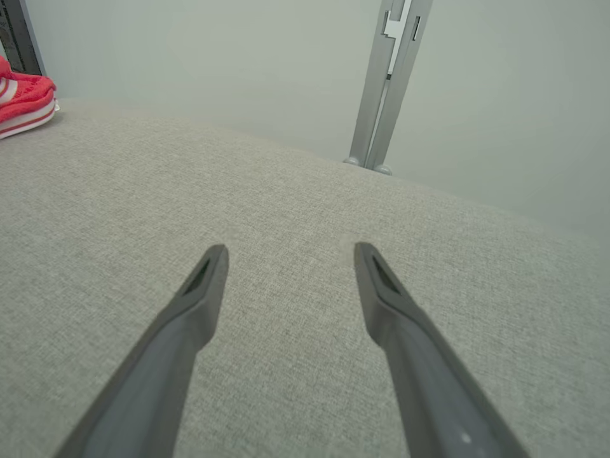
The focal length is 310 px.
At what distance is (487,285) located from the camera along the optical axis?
20.9 cm

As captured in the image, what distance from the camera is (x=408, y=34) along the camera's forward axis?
0.53 metres

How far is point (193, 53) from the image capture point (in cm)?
68.0

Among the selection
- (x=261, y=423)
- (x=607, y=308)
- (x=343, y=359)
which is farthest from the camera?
(x=607, y=308)

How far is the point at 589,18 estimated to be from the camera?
437 millimetres

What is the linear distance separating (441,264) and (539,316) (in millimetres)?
60

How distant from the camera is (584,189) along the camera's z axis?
21.67 inches

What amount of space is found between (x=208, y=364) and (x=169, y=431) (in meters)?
0.09

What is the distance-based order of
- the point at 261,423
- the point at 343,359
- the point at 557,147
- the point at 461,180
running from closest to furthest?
1. the point at 261,423
2. the point at 343,359
3. the point at 557,147
4. the point at 461,180

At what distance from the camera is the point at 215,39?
64.6 centimetres

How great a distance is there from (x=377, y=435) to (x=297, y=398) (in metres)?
0.04

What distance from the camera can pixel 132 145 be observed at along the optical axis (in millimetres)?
310

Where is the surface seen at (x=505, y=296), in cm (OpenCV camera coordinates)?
(12.4, 4.2, 20.3)

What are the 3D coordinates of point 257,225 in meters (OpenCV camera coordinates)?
(-0.035, -0.002, 0.224)

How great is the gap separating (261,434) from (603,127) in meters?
0.65

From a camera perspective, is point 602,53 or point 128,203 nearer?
point 128,203

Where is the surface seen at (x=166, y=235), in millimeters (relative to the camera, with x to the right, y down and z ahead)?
(-93, 4, 204)

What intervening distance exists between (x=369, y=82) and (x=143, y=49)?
0.56 m

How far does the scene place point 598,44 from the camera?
0.45 metres

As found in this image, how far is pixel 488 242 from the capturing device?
25.4cm

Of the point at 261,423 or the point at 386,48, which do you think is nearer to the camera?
the point at 261,423

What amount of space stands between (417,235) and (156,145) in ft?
0.87

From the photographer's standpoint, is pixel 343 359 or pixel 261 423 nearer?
pixel 261 423
